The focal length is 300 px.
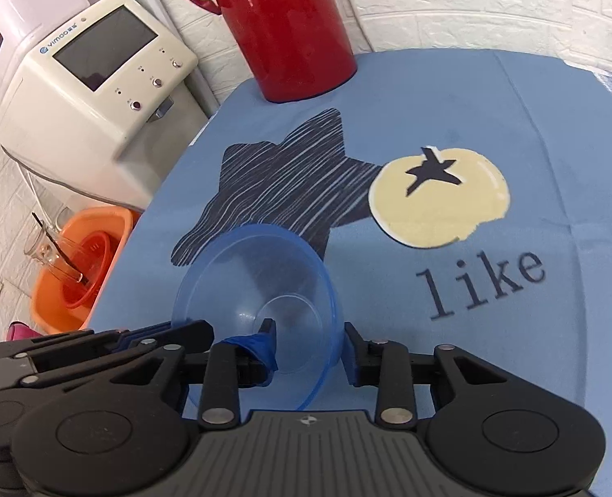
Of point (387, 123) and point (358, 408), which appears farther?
point (387, 123)

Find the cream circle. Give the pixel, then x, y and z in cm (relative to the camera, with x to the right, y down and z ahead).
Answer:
(439, 197), at (9.5, -3.6, 20.1)

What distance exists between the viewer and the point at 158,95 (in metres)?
0.371

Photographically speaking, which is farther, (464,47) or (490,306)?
(464,47)

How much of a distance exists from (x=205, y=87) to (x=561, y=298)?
0.608m

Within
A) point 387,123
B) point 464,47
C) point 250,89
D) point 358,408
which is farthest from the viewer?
point 250,89

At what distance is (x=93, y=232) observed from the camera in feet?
1.894

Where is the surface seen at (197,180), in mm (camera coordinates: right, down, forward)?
(-122, -77, 322)

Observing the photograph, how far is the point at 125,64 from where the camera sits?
1.067 ft

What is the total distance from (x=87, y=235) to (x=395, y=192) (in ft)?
2.255

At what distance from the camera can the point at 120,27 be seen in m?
0.309

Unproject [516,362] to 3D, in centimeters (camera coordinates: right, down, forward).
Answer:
(11.4, 6.1, 12.7)

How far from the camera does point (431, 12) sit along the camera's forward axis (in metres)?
0.292

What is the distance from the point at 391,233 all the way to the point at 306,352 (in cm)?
10.0

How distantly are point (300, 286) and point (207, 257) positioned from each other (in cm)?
5.1

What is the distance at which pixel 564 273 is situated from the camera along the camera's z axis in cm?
13.9

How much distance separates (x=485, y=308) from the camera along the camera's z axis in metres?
0.150

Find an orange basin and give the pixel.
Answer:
(46, 308)

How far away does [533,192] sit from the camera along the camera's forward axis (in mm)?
175
